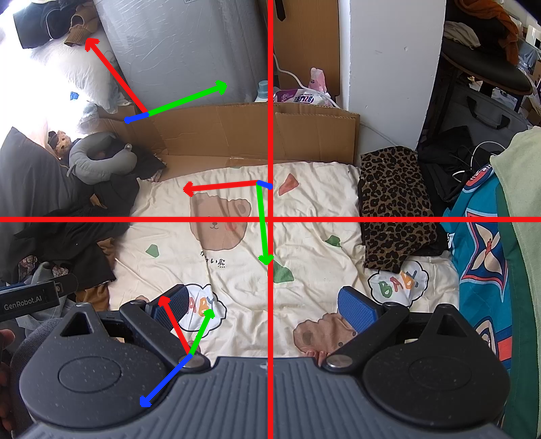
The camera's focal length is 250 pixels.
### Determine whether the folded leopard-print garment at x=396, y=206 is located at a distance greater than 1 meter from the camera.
No.

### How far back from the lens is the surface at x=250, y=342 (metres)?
0.580 meters.

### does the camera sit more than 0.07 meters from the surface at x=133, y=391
No.

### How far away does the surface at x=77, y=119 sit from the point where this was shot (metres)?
0.692 meters.

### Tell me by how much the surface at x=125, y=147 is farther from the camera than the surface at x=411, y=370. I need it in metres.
0.810 meters.

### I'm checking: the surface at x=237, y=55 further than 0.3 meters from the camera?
Yes.

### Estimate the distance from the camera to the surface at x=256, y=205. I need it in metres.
0.785 meters.

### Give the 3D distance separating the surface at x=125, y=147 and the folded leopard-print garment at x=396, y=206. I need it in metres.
0.993 meters.

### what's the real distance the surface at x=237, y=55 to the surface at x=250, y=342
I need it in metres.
0.857 meters.

